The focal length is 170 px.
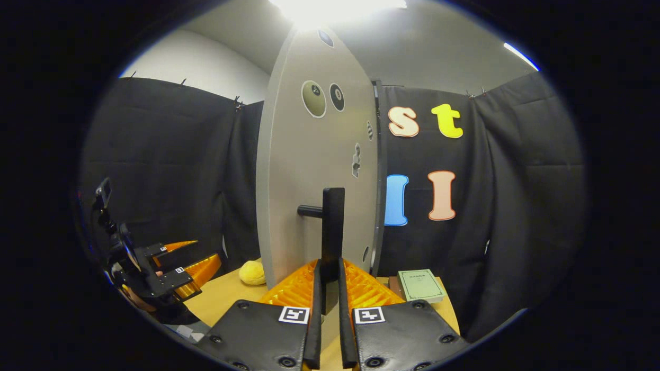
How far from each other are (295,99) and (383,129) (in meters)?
0.329

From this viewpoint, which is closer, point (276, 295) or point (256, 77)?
point (276, 295)

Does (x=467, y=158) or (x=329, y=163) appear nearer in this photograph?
(x=329, y=163)

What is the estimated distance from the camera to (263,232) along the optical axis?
0.381ft

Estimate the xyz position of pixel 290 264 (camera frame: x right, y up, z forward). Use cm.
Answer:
(-3.5, -7.7, 13.0)

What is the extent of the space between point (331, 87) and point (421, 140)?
823 mm

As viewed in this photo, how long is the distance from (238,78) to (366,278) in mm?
2219

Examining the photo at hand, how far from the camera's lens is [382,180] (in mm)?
404

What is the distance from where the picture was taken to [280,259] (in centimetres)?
12.2

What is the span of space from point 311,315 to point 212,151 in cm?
110.2

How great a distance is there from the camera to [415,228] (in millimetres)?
793

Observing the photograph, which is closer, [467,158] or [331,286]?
[331,286]

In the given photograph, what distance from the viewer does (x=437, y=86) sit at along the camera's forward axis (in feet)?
2.694

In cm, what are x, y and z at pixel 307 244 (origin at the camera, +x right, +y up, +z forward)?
(-2.2, -6.4, 15.4)

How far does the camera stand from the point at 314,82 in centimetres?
16.3

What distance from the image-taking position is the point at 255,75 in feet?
5.114

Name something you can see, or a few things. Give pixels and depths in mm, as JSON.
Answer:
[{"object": "black bar handle", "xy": [332, 234], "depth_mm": 127}, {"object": "pale green cover", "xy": [420, 285], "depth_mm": 499}]

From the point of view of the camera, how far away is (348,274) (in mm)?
110
